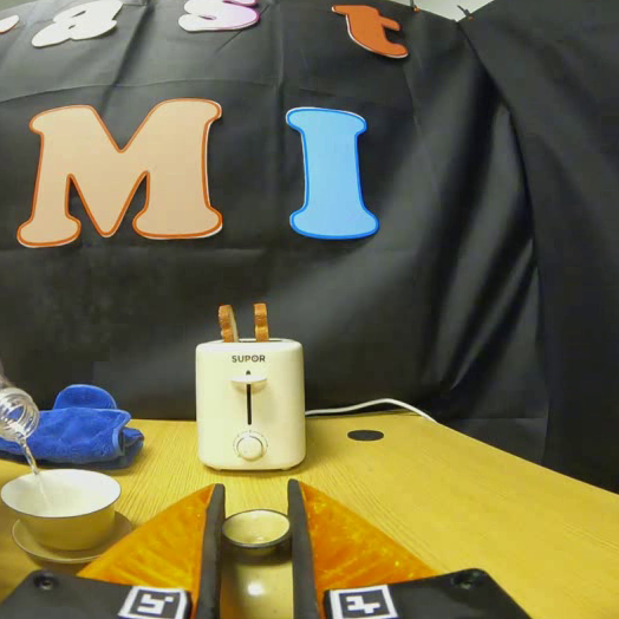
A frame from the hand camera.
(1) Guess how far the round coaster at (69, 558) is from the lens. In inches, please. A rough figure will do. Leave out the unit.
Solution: 8
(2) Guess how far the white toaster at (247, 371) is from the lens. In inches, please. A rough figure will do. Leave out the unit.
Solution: 16
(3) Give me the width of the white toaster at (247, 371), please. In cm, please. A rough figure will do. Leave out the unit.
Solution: 12
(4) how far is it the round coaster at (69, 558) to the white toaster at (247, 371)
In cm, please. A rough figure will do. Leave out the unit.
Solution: 28
